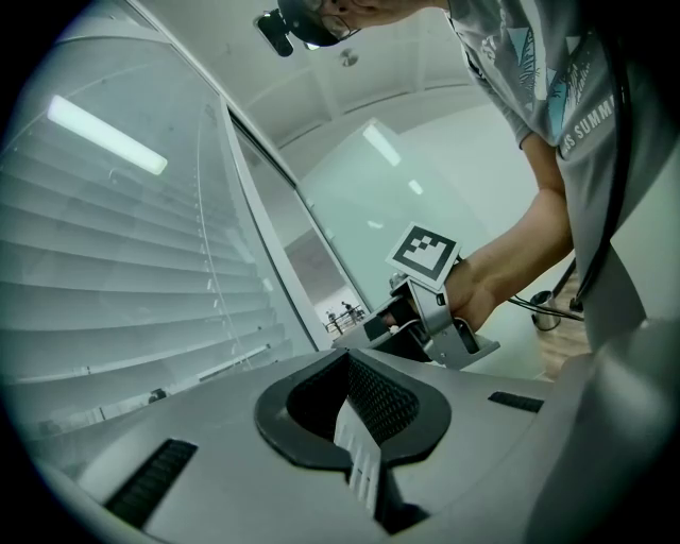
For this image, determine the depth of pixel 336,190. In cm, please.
approx. 131.6 centimetres

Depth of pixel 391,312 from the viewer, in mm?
approx. 169 millimetres

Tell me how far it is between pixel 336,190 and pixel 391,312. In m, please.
approx. 1.375 metres

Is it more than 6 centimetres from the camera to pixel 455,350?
yep

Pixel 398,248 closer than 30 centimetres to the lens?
yep

